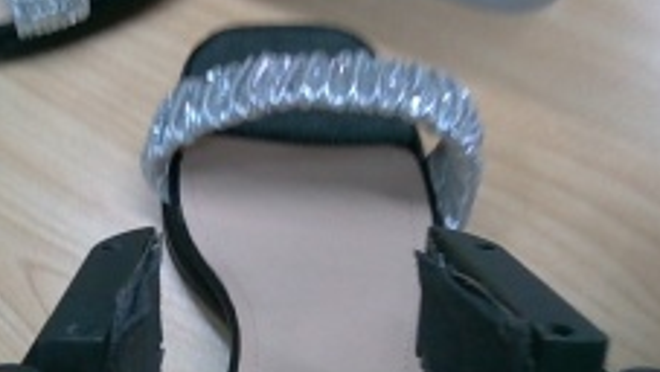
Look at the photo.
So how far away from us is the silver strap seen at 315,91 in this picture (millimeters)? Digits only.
175
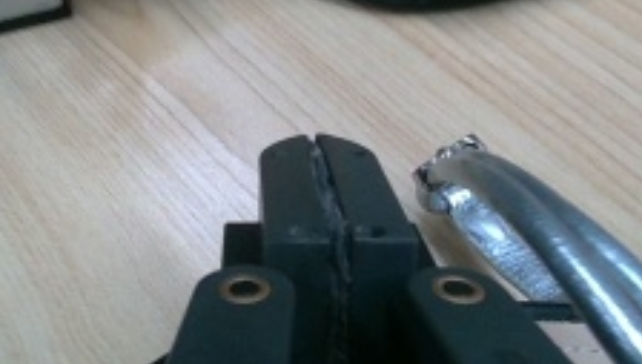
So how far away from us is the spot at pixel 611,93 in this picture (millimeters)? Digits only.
193
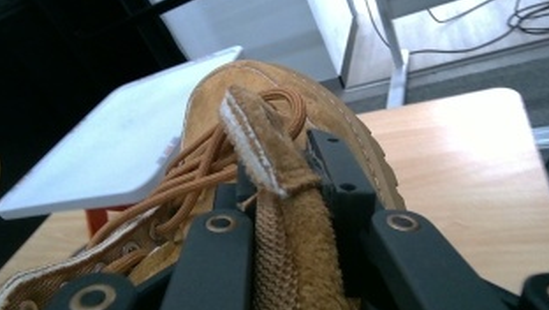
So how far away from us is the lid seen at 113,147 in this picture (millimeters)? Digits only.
396
